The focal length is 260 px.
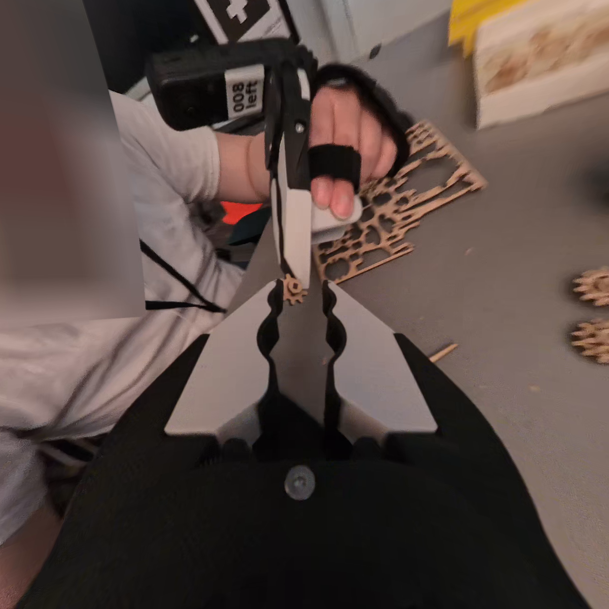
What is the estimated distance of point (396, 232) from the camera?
26.8 centimetres

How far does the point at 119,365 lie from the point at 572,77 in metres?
0.550

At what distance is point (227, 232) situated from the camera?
79.05 inches

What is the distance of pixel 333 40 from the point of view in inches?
81.15

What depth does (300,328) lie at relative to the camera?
0.273 m

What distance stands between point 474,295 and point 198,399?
216 mm

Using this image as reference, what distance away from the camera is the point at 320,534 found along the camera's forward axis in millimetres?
44

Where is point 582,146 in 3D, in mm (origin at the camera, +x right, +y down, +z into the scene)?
(245, -139, 225)

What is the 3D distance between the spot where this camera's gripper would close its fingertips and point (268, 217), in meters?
0.508

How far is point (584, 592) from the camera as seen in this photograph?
11.6cm

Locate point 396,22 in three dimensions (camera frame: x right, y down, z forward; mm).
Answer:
(729, -2228, 2015)

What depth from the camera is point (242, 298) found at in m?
0.345

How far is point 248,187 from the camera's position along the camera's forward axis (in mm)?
436

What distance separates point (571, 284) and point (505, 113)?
0.214 meters

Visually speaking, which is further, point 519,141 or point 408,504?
point 519,141

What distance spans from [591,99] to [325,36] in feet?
8.932

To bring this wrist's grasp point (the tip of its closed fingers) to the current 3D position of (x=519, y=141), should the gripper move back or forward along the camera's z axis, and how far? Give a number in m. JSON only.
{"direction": "forward", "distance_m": 0.106}

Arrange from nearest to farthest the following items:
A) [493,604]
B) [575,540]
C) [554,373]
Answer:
[493,604] → [575,540] → [554,373]

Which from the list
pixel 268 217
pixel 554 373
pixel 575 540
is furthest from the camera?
pixel 268 217

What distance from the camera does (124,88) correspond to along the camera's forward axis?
65.78 inches

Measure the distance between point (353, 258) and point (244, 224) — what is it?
1.516 ft

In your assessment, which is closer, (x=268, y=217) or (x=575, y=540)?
(x=575, y=540)

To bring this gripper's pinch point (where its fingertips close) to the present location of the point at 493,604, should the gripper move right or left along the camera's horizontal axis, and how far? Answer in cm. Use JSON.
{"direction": "right", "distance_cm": 2.9}

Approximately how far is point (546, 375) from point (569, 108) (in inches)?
10.88

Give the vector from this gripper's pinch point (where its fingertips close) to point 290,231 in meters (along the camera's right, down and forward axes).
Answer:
(-0.008, -0.036, 0.017)

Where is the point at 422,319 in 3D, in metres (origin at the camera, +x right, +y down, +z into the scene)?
(0.100, 0.013, 0.215)

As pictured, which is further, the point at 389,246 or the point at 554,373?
the point at 389,246
